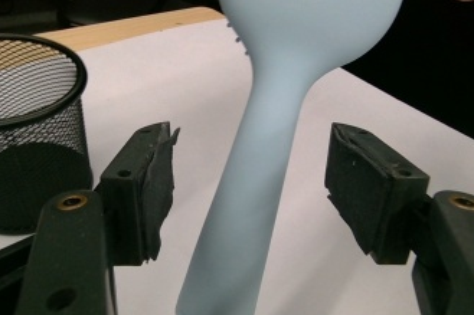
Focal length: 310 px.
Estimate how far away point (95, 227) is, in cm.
6.3
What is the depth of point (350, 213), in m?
0.09
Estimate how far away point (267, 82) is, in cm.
11.5
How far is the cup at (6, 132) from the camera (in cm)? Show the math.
True span ≈ 12.8 cm
Endpoints: (1, 33), (12, 234)
Span in the image = sqrt((12 - 1)^2 + (234 - 33)^2) = 201 px
Distance = focal length * true span / span in the image = 310 * 12.8 / 201 = 19.7 cm
